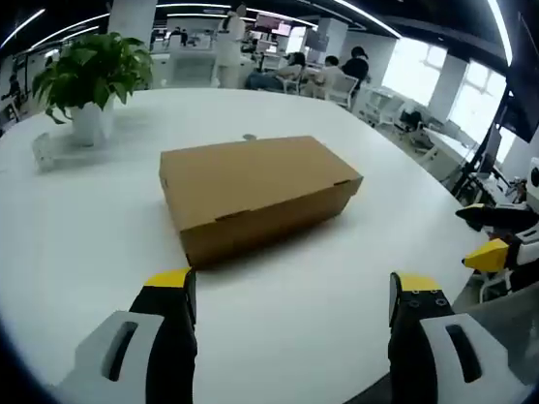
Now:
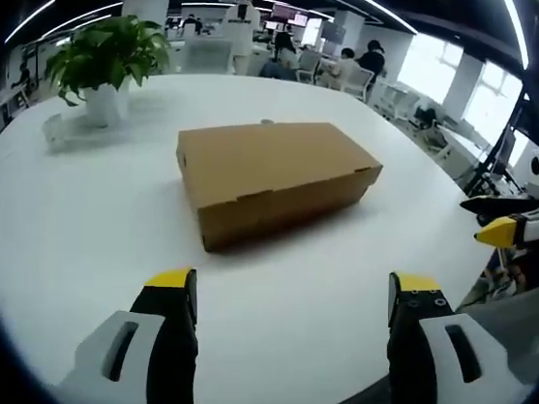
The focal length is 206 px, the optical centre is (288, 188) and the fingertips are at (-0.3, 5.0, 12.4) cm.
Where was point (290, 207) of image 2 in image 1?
[269, 224]
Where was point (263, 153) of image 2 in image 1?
[243, 172]
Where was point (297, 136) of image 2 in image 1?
[277, 152]
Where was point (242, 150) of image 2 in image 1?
[222, 170]
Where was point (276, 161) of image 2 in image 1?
[254, 179]
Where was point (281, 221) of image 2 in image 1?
[257, 239]
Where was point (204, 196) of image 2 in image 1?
[187, 216]
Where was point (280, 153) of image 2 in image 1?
[259, 171]
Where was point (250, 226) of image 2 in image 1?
[227, 246]
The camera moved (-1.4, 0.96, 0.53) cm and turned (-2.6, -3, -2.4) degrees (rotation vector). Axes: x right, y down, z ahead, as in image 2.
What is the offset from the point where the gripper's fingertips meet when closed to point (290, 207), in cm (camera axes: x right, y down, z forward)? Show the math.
Match in image 1: (269, 224)
Lens distortion: too large to triangulate
Depth by eye ≈ 26.3 cm
Right of the camera = (x − centre x) × depth ÷ focal length = (290 − 288) × 26.3 ÷ 206 = 0.3 cm
Down from the camera = (y − centre y) × depth ÷ focal length = (207 − 188) × 26.3 ÷ 206 = 2.4 cm
From the fingertips = (right, down, depth) − fingertips = (0.3, 2.4, 26.3) − (-0.3, 5.0, 12.4) = (0.6, -2.6, 13.9) cm
Is that point where the fingertips would close? no
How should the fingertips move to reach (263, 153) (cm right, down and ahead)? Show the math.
Match in image 1: (243, 172)
Lens distortion: small
Corrected for the turn = (243, 172) rotated by (2.6, 3, 2.4) degrees = (255, 161)
Shift in x = 255 − 263 = -8 px, too small to triangulate
Depth by eye ≈ 26.8 cm
Right of the camera = (x − centre x) × depth ÷ focal length = (263 − 288) × 26.8 ÷ 206 = -3.3 cm
Down from the camera = (y − centre y) × depth ÷ focal length = (153 − 188) × 26.8 ÷ 206 = -4.6 cm
From the fingertips = (right, down, depth) − fingertips = (-3.3, -4.6, 26.8) − (-0.3, 5.0, 12.4) = (-3.0, -9.6, 14.4) cm
Is that point where the fingertips would close? no
